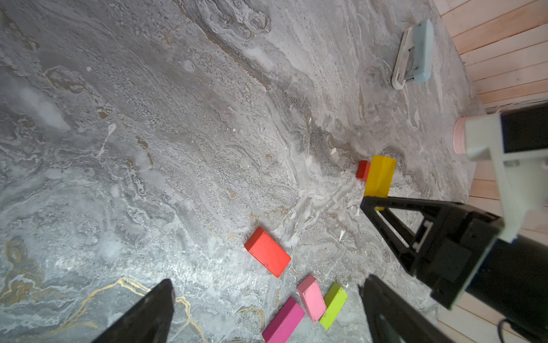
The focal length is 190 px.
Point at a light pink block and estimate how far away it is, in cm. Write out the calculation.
Pixel: (309, 287)
Edge pixels: (305, 279), (319, 318)
Span in the image = √((319 - 305)² + (318 - 279)²) = 41 px
Actual span ≈ 6.3 cm
Distance from the camera = focal length · actual span / span in the image = 190 · 6.3 / 41 = 29.2 cm
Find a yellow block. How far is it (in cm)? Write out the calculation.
Pixel: (383, 165)
Edge pixels: (368, 174), (391, 180)
Span in the image = √((391 - 368)² + (180 - 174)²) = 24 px
Actual span ≈ 2.4 cm
Distance from the camera = focal length · actual span / span in the image = 190 · 2.4 / 24 = 19.0 cm
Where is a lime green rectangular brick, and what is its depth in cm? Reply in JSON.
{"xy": [335, 298], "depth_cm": 30.1}
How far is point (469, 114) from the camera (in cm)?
53.5
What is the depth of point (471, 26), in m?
0.43
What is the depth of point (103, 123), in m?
0.16
